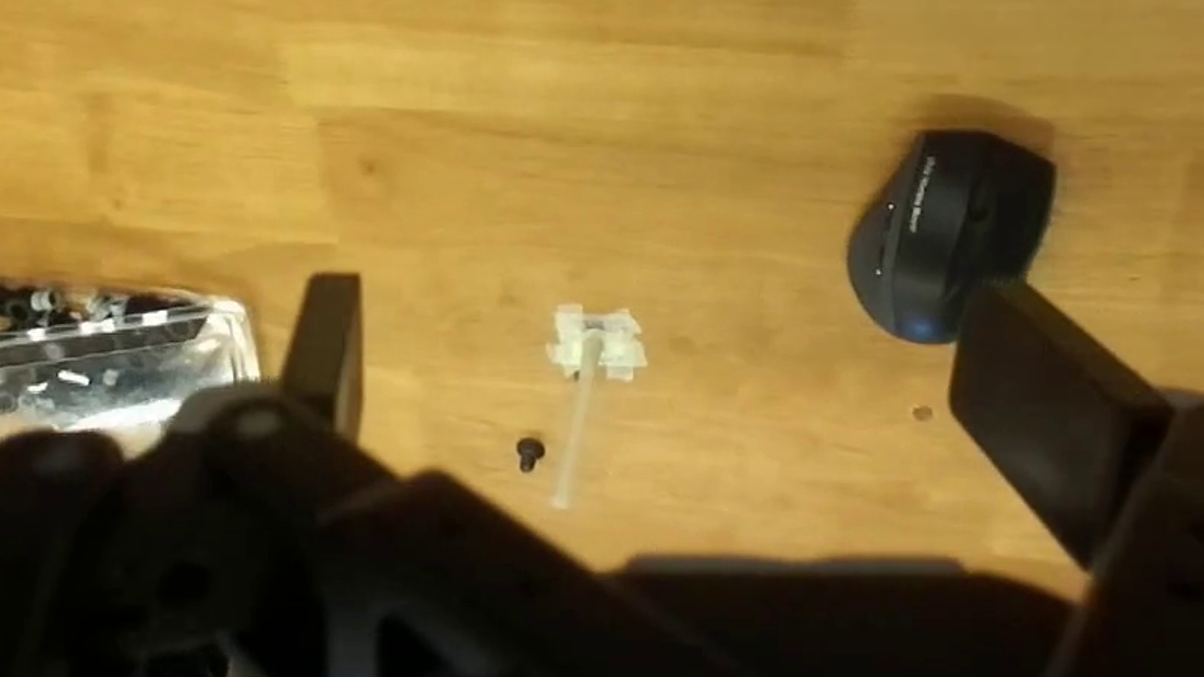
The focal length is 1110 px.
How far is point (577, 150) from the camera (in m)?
0.497
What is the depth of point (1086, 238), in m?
0.460
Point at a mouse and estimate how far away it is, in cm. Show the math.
Position in the image: (941, 229)
Edges: (884, 329), (1012, 143)
Span in pixels = sqrt((1012 - 884)^2 + (329 - 143)^2) = 226 px
True span: about 9.2 cm
Depth = focal length * true span / span in pixels = 1110 * 9.2 / 226 = 45.2 cm
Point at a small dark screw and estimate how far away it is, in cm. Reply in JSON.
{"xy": [529, 453], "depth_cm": 59.0}
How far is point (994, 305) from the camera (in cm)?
15.1
